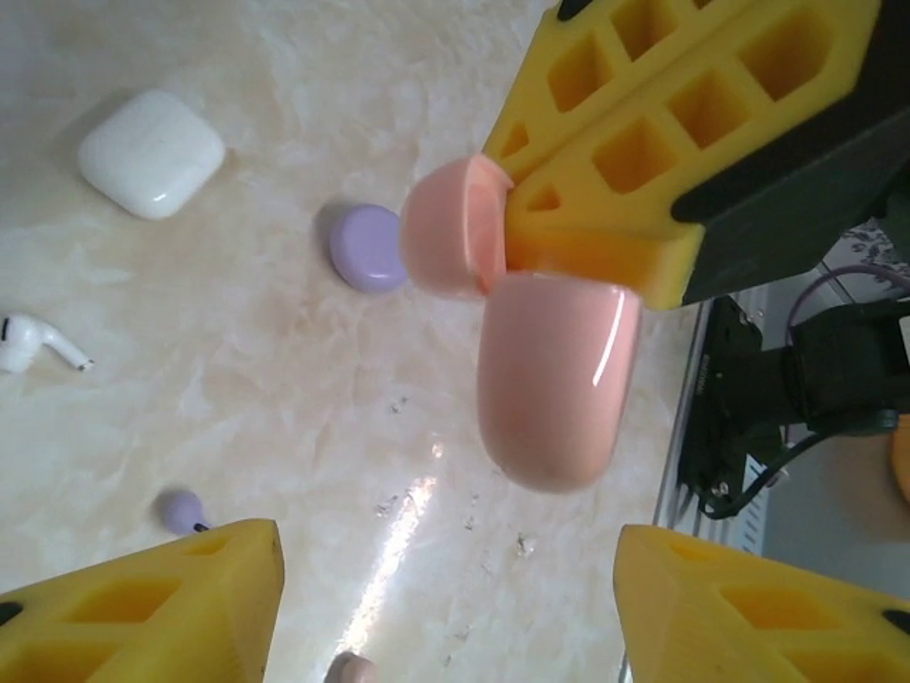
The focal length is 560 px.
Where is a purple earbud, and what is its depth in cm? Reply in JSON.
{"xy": [181, 508], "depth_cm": 22.6}
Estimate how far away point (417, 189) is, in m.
0.082
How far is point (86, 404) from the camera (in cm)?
22.3
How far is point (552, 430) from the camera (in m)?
0.072
